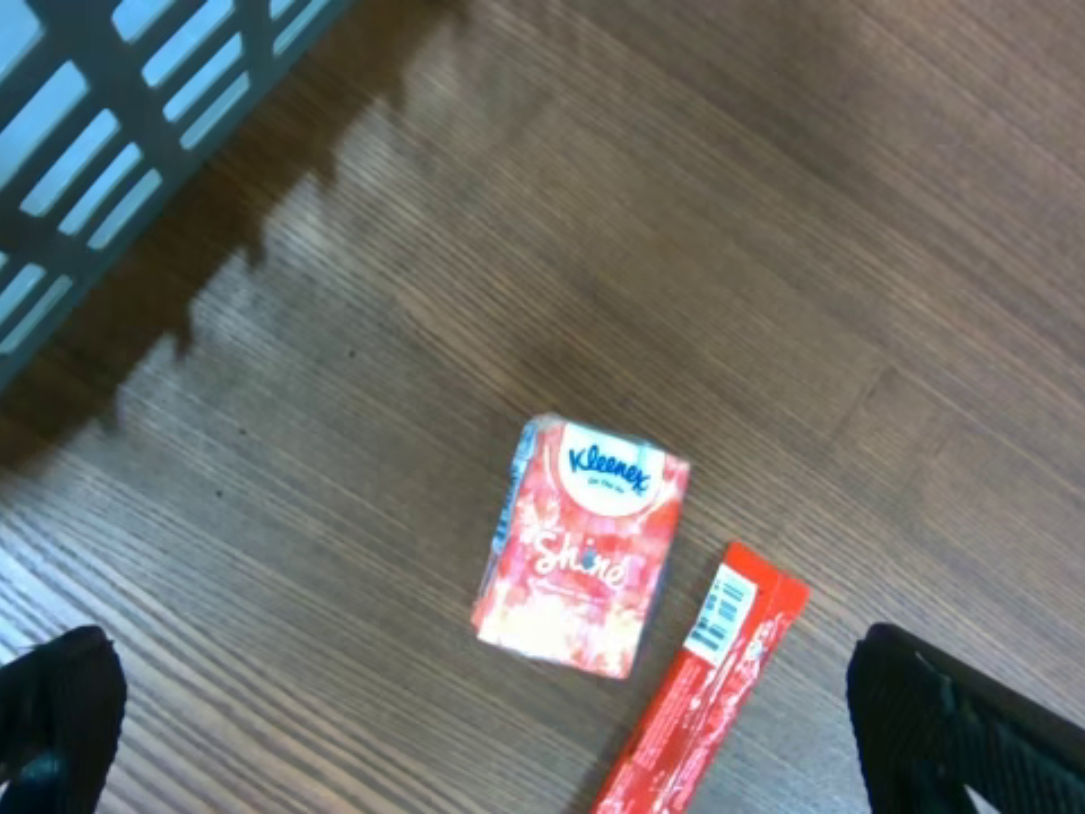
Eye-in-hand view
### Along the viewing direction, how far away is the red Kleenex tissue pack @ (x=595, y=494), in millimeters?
Looks like 235 mm.

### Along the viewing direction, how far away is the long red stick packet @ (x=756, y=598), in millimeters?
Looks like 271 mm.

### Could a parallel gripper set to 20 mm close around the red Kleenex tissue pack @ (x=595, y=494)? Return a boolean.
false

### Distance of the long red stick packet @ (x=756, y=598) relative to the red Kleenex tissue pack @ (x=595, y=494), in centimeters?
9 cm or so.

